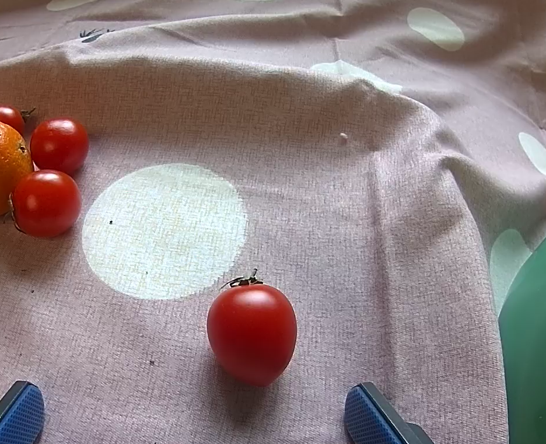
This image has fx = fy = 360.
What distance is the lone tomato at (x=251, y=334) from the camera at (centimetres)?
9.6 centimetres
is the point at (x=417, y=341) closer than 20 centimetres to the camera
yes
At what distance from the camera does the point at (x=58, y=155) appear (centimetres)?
13.4 centimetres
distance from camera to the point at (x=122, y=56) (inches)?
6.4 inches
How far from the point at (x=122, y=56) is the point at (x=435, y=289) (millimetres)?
178 millimetres
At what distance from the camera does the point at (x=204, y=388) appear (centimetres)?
10.2 centimetres
